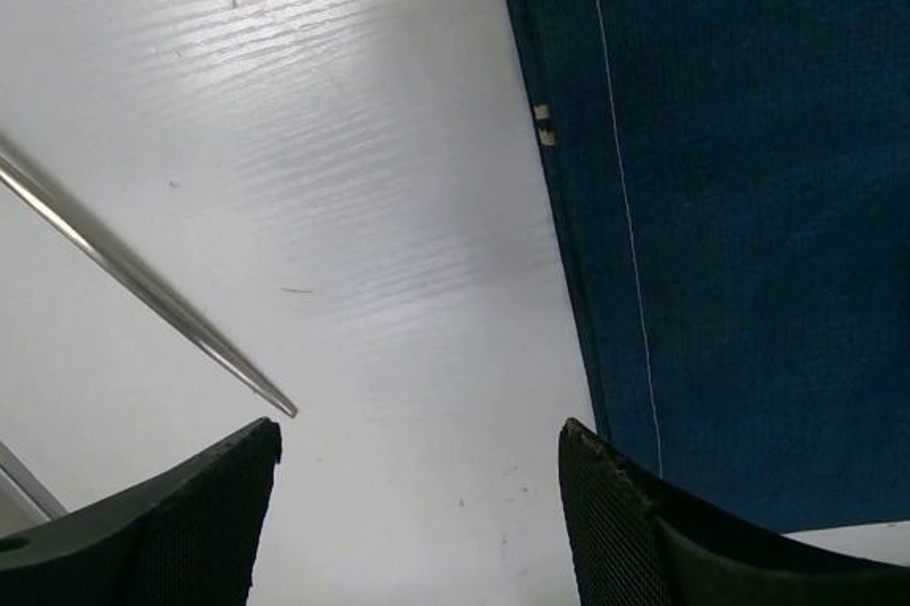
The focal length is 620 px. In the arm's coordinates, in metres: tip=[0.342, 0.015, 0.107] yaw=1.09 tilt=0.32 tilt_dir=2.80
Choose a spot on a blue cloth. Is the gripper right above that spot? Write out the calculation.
Blue cloth: at (781, 98)
Going straight down, the gripper lands at: (435, 265)
Error right in the image ~ 0.106 m
Error up in the image ~ 0.061 m
Image right, in the arm's axes = (cos(yaw), sin(yaw)) = (cos(1.09), sin(1.09)) = (0.462, 0.887)
Image up, in the arm's axes = (-sin(yaw), cos(yaw)) = (-0.887, 0.462)
Move = error right * image right + error up * image up = 0.106 * (0.462, 0.887) + 0.061 * (-0.887, 0.462) = (-0.005, 0.122) m
Goal = tip + move = (0.342, 0.015) + (-0.005, 0.122) = (0.337, 0.137) m
Length of the move = sqrt((-0.005)**2 + 0.122**2) = 0.122 m
Lined up (within 0.02 m)? 0.122 >= 0.02, so no
